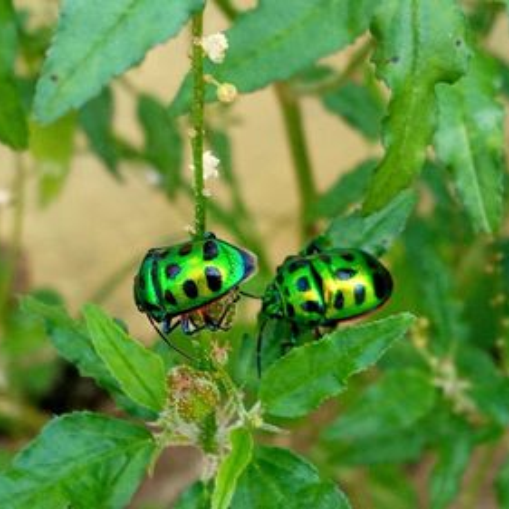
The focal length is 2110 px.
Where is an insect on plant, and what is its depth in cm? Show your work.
Location: (323, 290)
Edges: (259, 314), (386, 268)
Span in pixels = √((386 - 259)² + (314 - 268)²) = 135 px
Actual span ≈ 1.4 cm
Distance from the camera = focal length · actual span / span in pixels = 2110 · 1.4 / 135 = 21.9 cm
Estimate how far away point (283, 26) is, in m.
0.211
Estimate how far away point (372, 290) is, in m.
0.221
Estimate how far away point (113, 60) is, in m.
0.192
